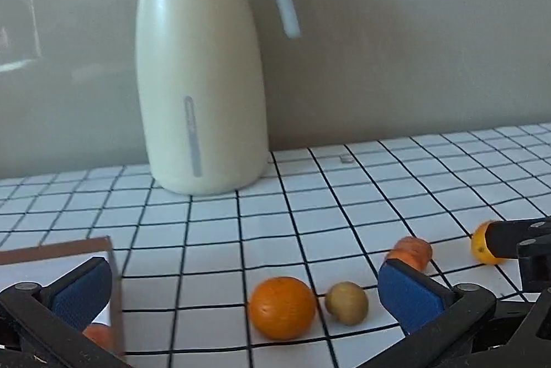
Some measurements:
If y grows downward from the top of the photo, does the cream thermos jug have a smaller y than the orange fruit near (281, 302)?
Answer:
yes
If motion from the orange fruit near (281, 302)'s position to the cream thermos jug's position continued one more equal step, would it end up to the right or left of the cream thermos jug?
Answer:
left
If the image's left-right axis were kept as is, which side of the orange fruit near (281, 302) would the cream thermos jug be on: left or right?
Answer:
left
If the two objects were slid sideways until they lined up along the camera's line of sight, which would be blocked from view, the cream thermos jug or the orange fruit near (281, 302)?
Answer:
the cream thermos jug
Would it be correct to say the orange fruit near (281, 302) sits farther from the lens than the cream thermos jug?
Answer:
no
